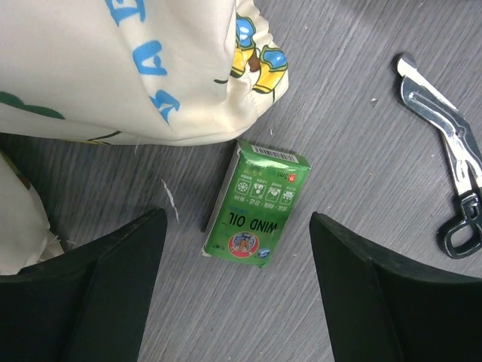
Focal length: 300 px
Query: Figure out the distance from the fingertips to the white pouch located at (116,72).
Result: 0.09 meters
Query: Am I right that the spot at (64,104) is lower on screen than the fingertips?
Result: no
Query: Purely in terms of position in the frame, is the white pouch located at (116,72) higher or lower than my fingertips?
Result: higher
